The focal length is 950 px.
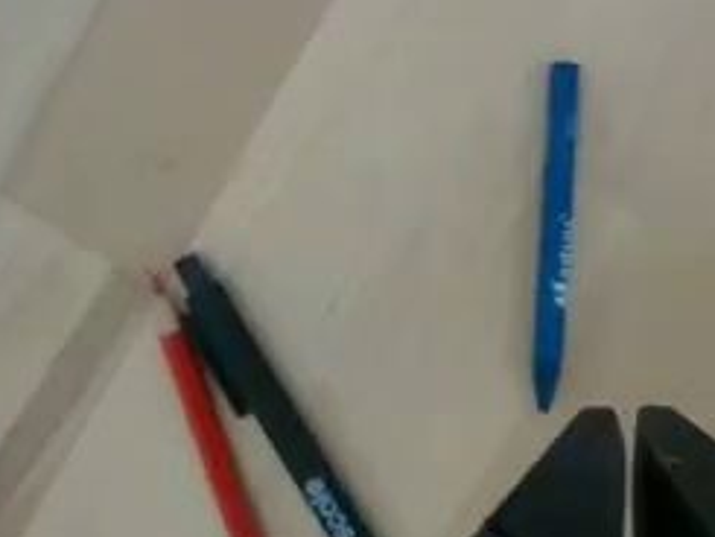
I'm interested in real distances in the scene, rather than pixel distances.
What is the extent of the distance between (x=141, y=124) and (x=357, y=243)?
61 millimetres

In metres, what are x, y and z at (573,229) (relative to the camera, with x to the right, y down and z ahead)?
(0.055, -0.010, 0.236)

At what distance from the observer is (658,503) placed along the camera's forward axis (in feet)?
0.269

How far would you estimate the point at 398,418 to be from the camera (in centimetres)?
24.6

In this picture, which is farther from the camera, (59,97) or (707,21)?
(59,97)

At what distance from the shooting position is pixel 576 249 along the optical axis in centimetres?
23.7

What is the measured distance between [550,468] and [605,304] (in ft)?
0.518

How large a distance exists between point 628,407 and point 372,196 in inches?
3.36

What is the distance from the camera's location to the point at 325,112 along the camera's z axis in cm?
24.4

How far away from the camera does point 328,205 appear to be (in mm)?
245

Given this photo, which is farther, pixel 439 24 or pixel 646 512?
pixel 439 24

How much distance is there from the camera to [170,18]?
24.8 centimetres

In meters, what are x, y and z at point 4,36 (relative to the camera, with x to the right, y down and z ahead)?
(-0.085, -0.057, 0.255)

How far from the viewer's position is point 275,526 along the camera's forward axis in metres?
0.253

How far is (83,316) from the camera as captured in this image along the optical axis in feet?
0.842

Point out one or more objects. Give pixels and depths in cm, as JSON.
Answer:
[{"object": "red pen", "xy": [220, 488], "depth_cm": 25.2}, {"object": "black pen", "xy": [287, 427], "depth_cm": 24.7}, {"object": "blue pen", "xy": [555, 226], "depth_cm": 23.5}]

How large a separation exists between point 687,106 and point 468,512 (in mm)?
119
